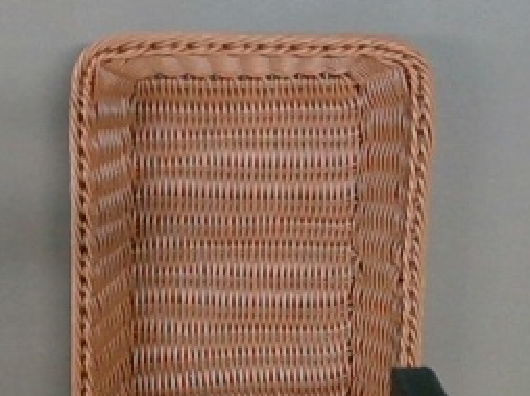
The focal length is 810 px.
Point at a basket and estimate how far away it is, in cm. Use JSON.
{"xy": [251, 169], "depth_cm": 60.5}
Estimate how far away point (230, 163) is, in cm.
60.5
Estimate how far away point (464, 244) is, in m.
0.615
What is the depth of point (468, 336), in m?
0.623
